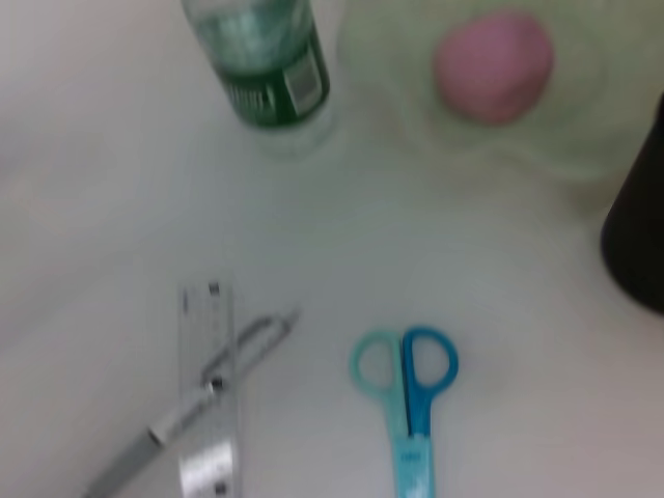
I need to know: is the surface at (x=208, y=23) nearer the camera than the surface at (x=520, y=127) is?
yes
I need to know: is the surface at (x=357, y=212) nearer the camera than the surface at (x=534, y=447) is?
no
Estimate depth: the surface at (x=417, y=301). No need to be exact.
0.32 m
How far into the scene is the surface at (x=430, y=320), counting from the camera? No need to be exact.
0.32 m
Q: distance between the surface at (x=263, y=75) and the surface at (x=417, y=301)? No need to be exact.
0.14 m
